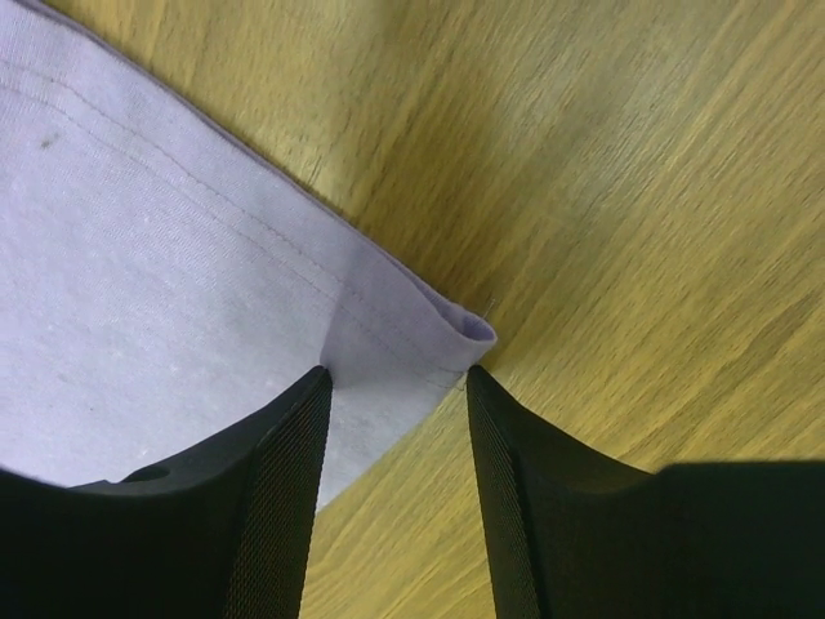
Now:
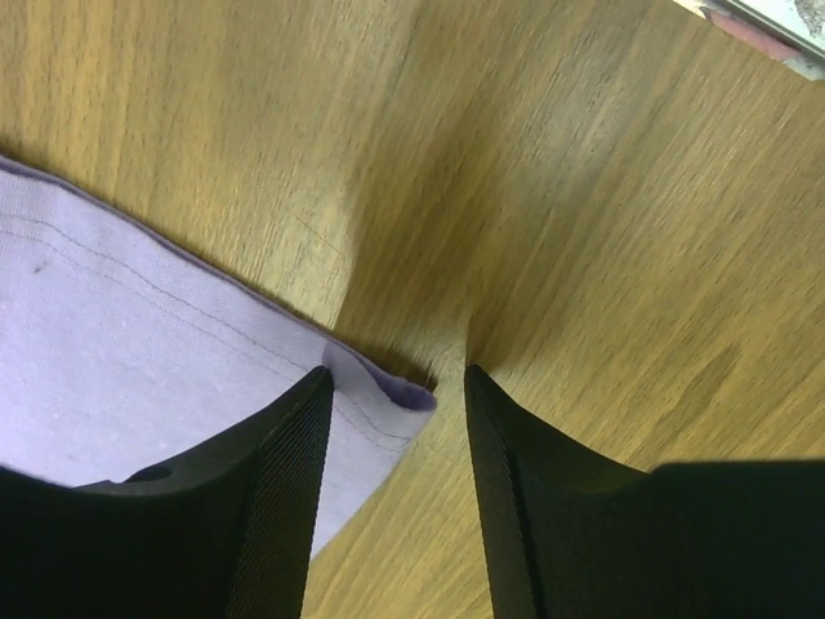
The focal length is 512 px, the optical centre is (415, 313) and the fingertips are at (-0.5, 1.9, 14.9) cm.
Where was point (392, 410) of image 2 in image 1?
[449, 338]
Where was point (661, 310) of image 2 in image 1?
[750, 247]
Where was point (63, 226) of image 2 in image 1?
[85, 89]
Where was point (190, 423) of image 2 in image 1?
[209, 344]
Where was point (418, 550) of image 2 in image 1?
[442, 498]
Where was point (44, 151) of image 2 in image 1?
out of view
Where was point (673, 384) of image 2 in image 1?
[744, 331]
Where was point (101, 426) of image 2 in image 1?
[103, 343]
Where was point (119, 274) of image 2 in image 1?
[148, 156]
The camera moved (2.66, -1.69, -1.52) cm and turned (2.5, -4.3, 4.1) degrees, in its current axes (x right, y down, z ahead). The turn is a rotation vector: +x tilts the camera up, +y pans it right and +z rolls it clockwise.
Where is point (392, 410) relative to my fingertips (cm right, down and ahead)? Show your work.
In image 1: (449, 338)
Lens distortion: small
With the camera's turn undone = (449, 338) rotated by (-2.5, 4.3, -4.1) degrees = (491, 357)
Shift in x = 491 − 392 = 99 px
Pixels from centre = 491 − 415 = 76 px
Depth = (focal length × move right − pixels from centre × move ahead) / shift = (512 × 2.66 − 76 × (-1.52)) / 99 = (1361.92 − (-115.52)) / 99 = 1477.44 / 99 = 14.9 cm
Right of the camera = (x − centre x) × depth / focal length = (392 − 415) × 14.9 / 512 = -0.7 cm
Down from the camera = (y − centre y) × depth / focal length = (410 − 313) × 14.9 / 512 = 2.8 cm
Offset = (right, down, depth) − fingertips = (-0.7, 2.8, 14.9) − (-0.5, 1.9, 14.9) = (-0.2, 0.9, 0.0) cm
Would the fingertips close on that exact spot? yes
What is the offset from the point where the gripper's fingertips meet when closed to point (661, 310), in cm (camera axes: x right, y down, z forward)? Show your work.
In image 1: (750, 247)
Lens distortion: small
With the camera's turn undone = (750, 247) rotated by (-2.5, 4.3, -4.1) degrees = (800, 240)
Shift in x = 800 − 661 = 139 px
Pixels from centre = 800 − 415 = 385 px
Depth = (focal length × move right − pixels from centre × move ahead) / shift = (512 × 2.66 − 385 × (-1.52)) / 139 = (1361.92 − (-585.2)) / 139 = 1947.12 / 139 = 14.0 cm
Right of the camera = (x − centre x) × depth / focal length = (661 − 415) × 14.0 / 512 = 6.7 cm
Down from the camera = (y − centre y) × depth / focal length = (310 − 313) × 14.0 / 512 = -0.1 cm
Offset = (right, down, depth) − fingertips = (6.7, -0.1, 14.0) − (-0.5, 1.9, 14.9) = (7.2, -2.0, -0.9) cm
Would the fingertips close on that exact spot? no
